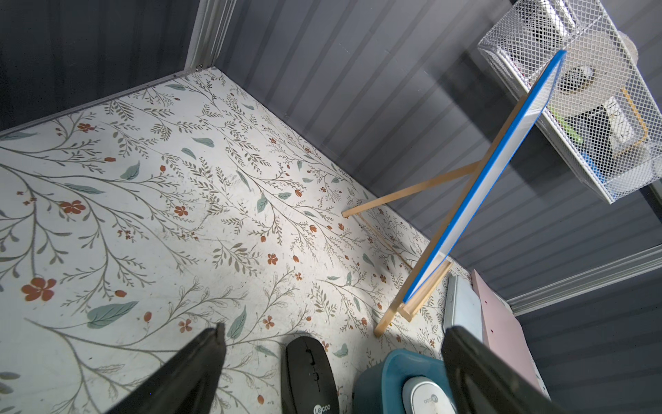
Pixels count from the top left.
<question>Vertically, in the tool's frame, how far is it from the tool tip's line to the easel @ (532, 104)? A rough figure will do.</question>
<answer>Up 71mm</answer>
<question>To get the tool pointing straight at the black mouse @ (309, 391), which way do I go and by how much? A rough figure will do.</question>
<answer>Left 22mm, down 175mm</answer>
<question>How far forward is the black mouse @ (309, 391), measured from the fingertips along where the gripper points? A rough figure will do.</question>
<answer>About 69mm</answer>
